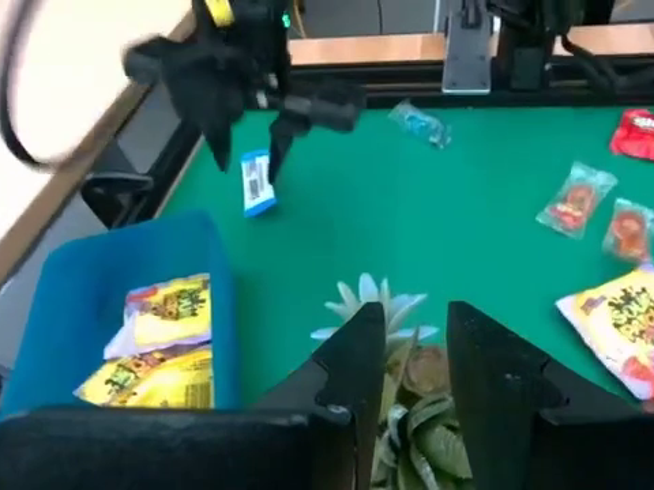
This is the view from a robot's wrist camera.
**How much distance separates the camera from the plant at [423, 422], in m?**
~0.184 m

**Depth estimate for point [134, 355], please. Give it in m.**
~0.321 m

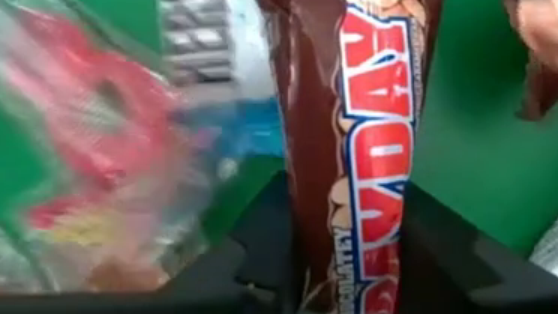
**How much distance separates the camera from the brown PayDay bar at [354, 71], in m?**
~0.074 m

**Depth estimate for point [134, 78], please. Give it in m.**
~0.101 m

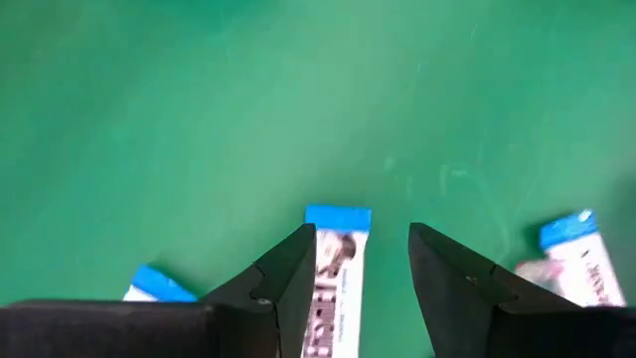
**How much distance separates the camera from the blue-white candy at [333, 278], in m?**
~0.162 m

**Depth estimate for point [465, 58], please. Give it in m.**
~0.194 m

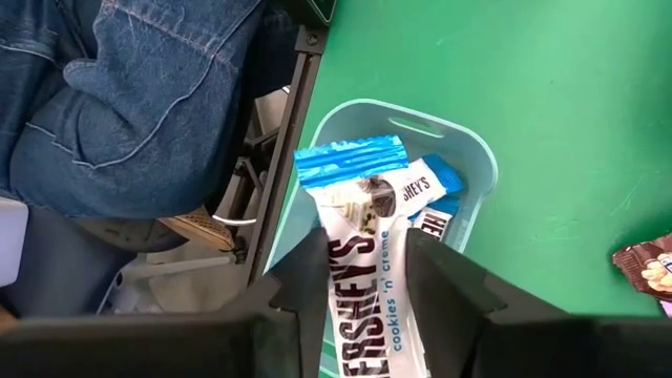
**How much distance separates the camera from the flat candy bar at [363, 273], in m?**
~0.098 m

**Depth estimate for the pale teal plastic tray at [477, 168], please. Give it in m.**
~0.198 m

